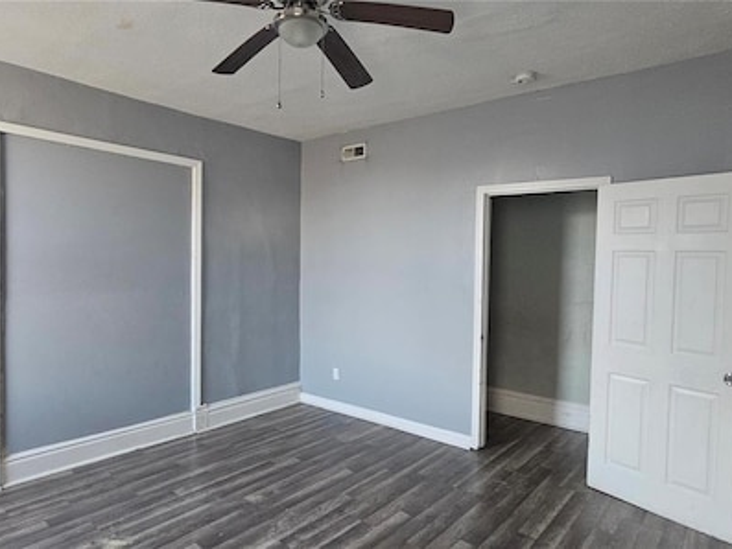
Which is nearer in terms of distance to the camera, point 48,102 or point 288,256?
point 48,102

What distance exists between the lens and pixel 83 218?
3.45m

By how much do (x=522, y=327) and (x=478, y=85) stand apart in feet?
8.00

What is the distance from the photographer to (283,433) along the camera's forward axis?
167 inches

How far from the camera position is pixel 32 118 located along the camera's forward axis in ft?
10.4

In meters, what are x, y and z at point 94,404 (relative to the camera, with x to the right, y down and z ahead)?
(-2.02, 0.97, 3.56)

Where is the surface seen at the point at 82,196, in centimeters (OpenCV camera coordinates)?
(-205, -56, 343)

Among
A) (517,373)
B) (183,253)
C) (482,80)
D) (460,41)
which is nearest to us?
(460,41)

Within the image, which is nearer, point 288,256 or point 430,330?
point 430,330

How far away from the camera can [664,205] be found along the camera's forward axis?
2.97 meters

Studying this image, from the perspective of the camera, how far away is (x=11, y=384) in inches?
124

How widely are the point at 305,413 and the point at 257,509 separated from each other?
184cm

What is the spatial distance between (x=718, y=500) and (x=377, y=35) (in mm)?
3181

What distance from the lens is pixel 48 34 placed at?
2.65 meters

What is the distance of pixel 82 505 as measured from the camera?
115 inches

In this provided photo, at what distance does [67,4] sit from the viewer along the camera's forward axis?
235cm

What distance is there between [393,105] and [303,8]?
2.10m

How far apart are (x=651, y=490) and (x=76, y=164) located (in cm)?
434

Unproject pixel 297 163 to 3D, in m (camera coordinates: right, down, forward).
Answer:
(-0.72, -1.16, 5.08)

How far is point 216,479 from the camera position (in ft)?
10.9

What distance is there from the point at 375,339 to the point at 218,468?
1767mm

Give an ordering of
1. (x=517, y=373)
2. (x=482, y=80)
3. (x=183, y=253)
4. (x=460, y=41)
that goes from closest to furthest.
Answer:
(x=460, y=41) < (x=482, y=80) < (x=183, y=253) < (x=517, y=373)
